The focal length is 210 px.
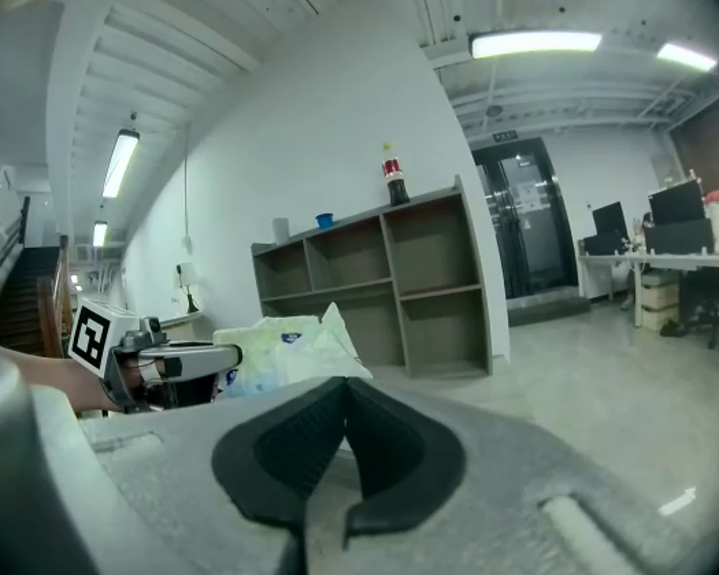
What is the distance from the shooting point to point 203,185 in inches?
47.77

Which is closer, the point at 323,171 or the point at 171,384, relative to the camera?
the point at 171,384

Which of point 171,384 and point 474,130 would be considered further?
point 474,130

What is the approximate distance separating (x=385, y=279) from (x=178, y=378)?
57.4 centimetres

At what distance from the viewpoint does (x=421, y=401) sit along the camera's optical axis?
3.34 inches

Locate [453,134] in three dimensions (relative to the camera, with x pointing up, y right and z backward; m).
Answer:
(0.555, 0.358, -0.613)

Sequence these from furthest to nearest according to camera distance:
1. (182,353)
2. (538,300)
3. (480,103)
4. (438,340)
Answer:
(538,300)
(480,103)
(438,340)
(182,353)

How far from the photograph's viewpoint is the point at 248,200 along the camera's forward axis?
40.35 inches

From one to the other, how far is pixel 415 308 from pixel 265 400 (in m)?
0.729

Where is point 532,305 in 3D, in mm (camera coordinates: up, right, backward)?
(-308, 2553, -2589)

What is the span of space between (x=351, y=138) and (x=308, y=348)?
0.901 meters

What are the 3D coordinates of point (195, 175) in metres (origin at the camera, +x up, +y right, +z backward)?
(0.906, -1.350, -1.262)

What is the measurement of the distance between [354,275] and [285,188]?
566 mm

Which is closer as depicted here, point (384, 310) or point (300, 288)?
point (384, 310)

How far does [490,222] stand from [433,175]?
0.261 metres

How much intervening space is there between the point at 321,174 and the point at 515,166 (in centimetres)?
348.8

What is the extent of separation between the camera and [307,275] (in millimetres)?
906

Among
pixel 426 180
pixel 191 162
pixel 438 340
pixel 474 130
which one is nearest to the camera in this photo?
pixel 426 180

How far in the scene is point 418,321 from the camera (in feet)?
2.496

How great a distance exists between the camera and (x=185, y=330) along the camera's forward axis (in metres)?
0.968

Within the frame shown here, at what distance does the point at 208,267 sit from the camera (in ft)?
4.118

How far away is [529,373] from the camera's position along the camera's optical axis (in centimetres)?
149.7

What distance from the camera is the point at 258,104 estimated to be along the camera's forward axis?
93.0 centimetres
